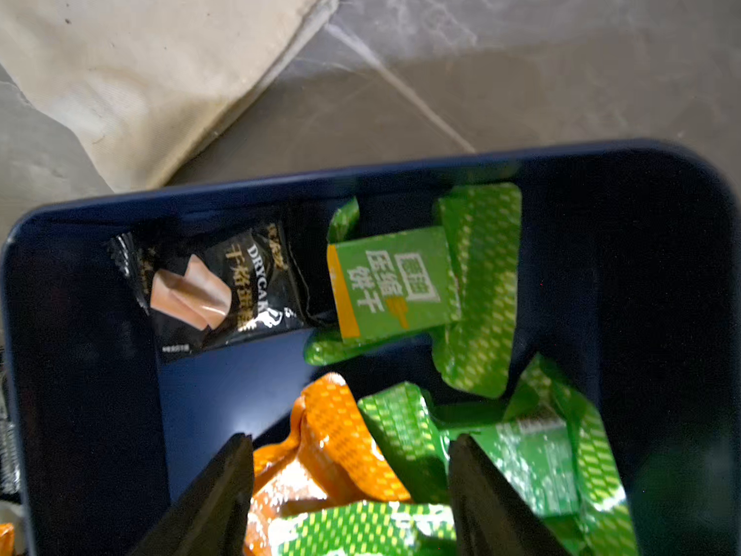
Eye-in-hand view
Give me the side offset to the navy storage box at 153,421, measured from the fingertips. -> 3.5 inches to the left
Tell me how much farther the gripper must advance to line up with the navy storage box at 153,421. -> approximately 1.8 inches
